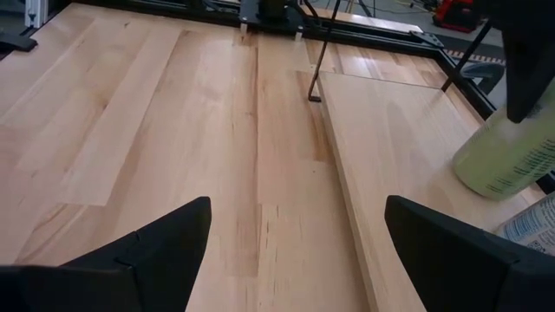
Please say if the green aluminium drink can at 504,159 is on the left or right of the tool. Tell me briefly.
Right!
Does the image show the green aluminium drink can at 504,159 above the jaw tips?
Yes.
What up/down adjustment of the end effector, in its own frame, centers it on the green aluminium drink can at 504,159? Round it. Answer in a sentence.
You'd move 0.03 m down.
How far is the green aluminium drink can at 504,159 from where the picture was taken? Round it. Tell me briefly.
Depth: 0.25 m.
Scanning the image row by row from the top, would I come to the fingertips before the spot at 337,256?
Yes.
